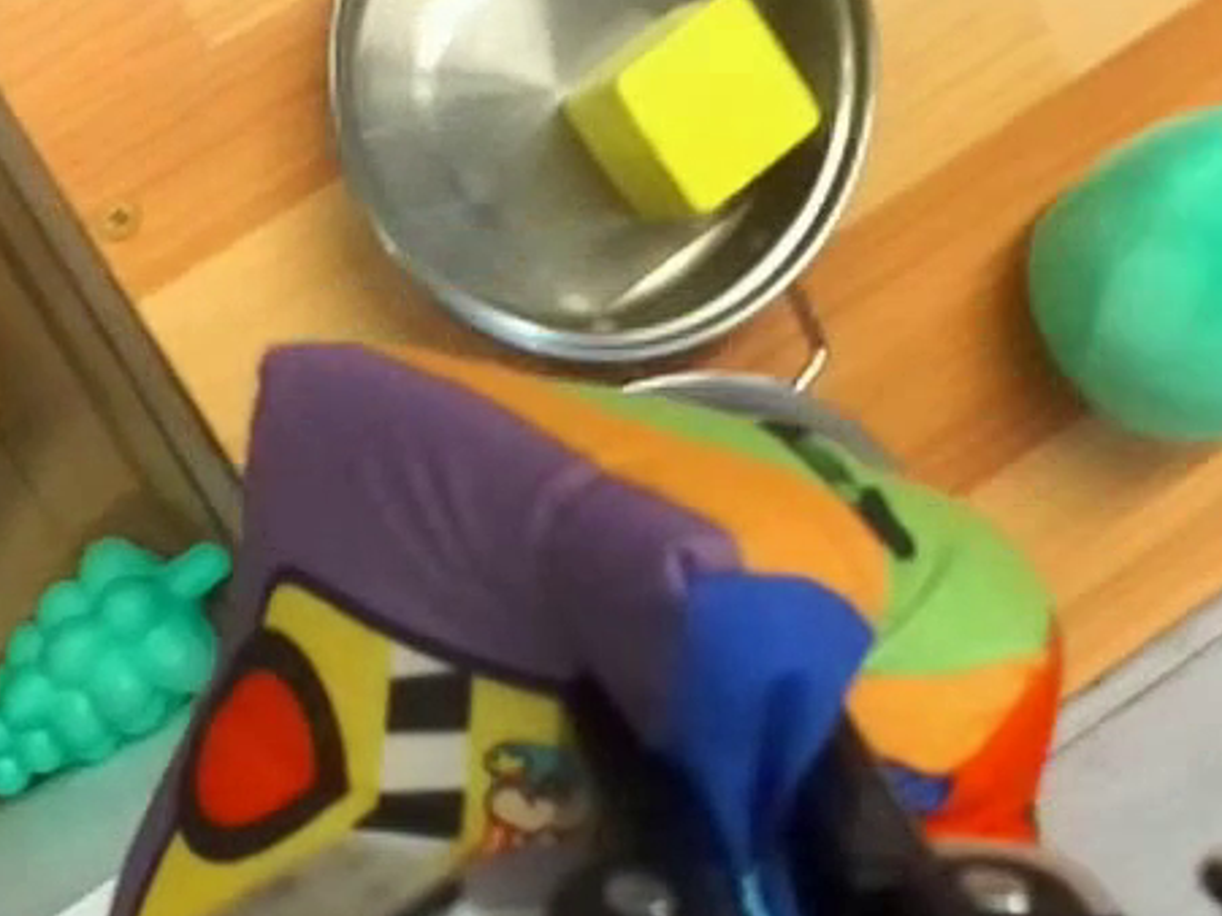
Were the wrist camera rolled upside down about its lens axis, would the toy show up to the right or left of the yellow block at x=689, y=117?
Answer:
Right.
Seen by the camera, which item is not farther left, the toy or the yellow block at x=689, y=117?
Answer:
The yellow block.
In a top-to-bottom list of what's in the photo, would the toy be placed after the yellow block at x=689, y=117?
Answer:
Yes.
